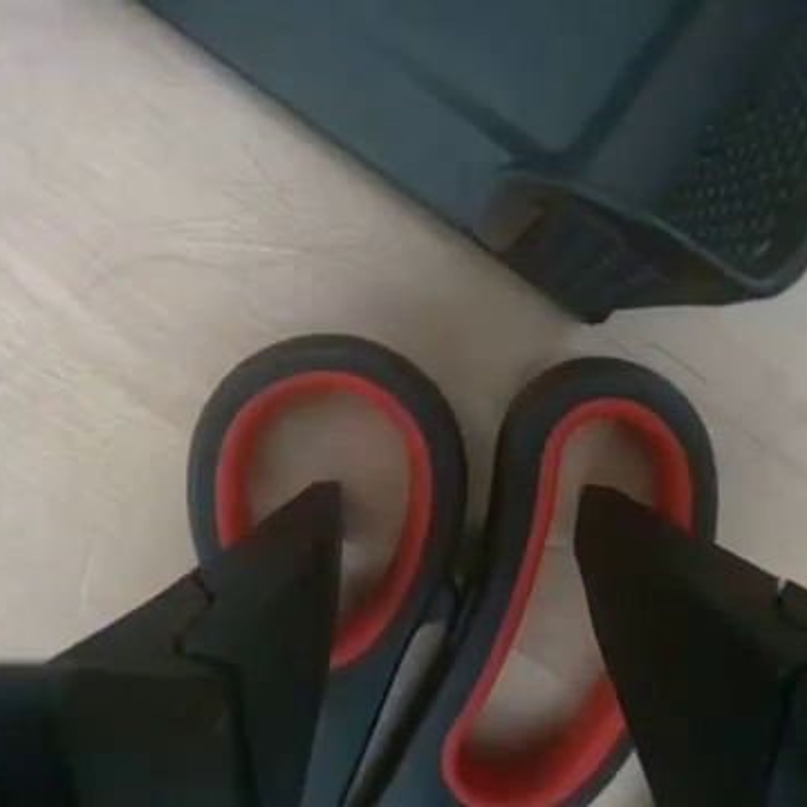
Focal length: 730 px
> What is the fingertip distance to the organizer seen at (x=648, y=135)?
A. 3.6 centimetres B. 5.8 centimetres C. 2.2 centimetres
B. 5.8 centimetres
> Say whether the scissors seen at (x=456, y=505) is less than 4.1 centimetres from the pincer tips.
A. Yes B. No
A. Yes
